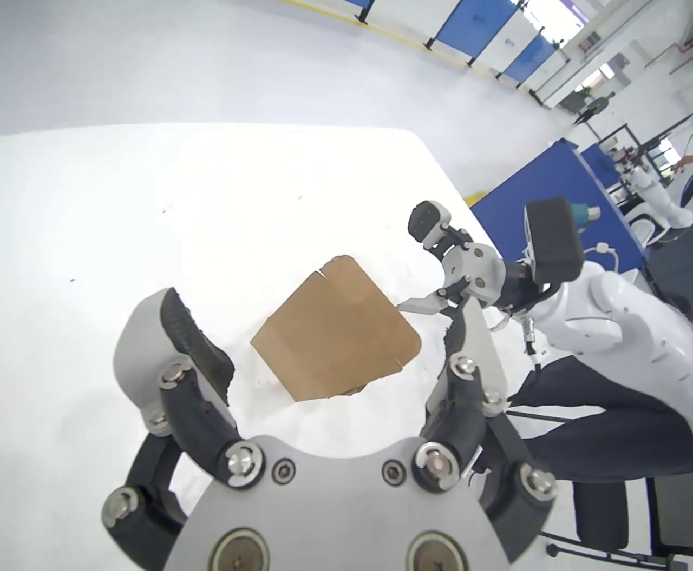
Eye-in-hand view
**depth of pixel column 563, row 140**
101.1 cm

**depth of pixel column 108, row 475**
18.3 cm

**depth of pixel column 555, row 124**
485.5 cm

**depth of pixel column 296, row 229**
35.8 cm

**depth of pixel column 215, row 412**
7.3 cm

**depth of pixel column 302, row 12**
214.2 cm

